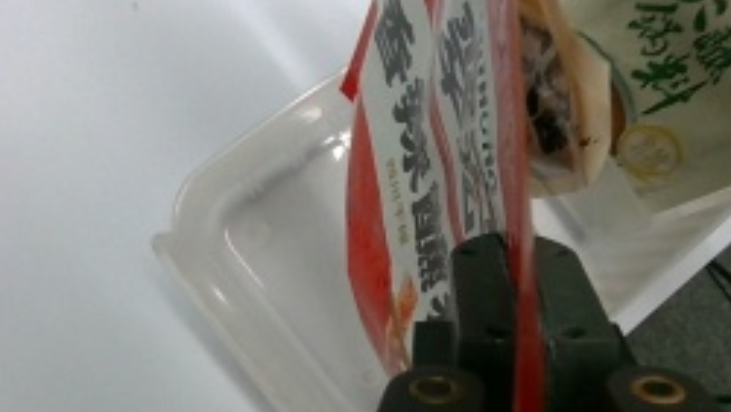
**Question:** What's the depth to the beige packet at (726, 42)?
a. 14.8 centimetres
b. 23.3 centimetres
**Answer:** b. 23.3 centimetres

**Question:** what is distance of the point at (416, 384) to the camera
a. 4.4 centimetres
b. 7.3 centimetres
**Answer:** b. 7.3 centimetres

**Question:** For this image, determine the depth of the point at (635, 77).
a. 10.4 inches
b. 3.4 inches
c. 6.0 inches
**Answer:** a. 10.4 inches

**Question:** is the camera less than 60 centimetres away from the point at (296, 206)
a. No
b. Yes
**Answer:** b. Yes

